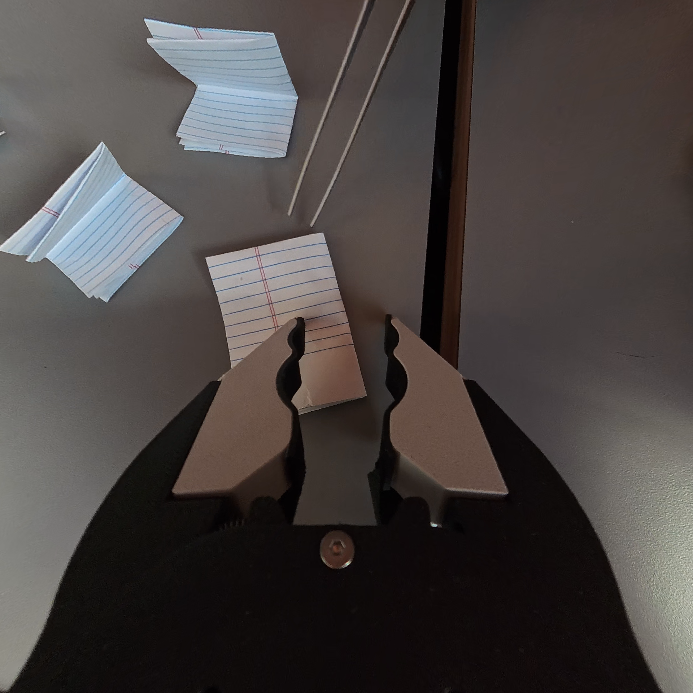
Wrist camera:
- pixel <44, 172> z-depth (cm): 17
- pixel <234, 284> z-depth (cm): 16
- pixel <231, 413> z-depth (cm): 8
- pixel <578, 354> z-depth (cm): 15
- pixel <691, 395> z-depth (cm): 15
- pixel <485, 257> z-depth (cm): 16
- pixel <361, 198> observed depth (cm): 17
